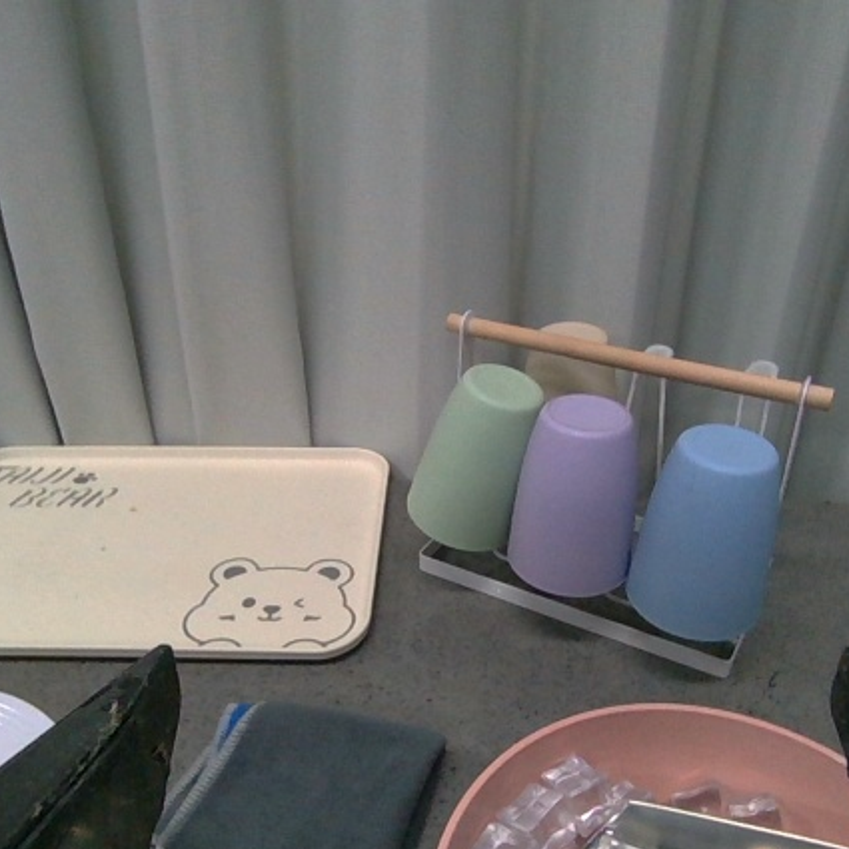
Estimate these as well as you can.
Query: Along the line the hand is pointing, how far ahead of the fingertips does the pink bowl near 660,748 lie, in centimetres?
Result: 16.9
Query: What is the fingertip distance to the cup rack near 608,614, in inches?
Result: 17.5
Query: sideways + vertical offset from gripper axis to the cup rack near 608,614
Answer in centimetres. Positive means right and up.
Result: [+11.3, -26.6]
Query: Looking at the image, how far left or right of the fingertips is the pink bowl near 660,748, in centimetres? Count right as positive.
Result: +9.5
